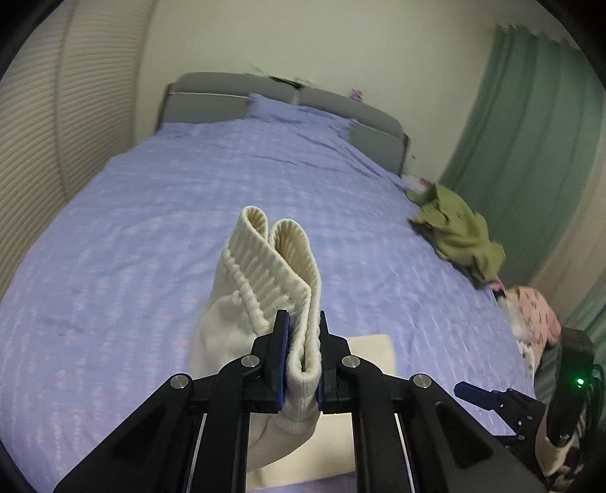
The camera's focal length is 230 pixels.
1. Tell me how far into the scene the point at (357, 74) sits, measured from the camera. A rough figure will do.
Roughly 135 centimeters from the viewpoint.
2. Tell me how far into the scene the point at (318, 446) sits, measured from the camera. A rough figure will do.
Roughly 26 centimeters from the viewpoint.
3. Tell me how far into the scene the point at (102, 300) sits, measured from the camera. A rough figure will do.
Roughly 32 centimeters from the viewpoint.
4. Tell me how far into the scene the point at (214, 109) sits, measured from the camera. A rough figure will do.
Roughly 119 centimeters from the viewpoint.
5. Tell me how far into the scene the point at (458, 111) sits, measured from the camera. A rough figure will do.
Roughly 148 centimeters from the viewpoint.
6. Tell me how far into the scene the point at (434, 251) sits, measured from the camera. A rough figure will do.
Roughly 82 centimeters from the viewpoint.
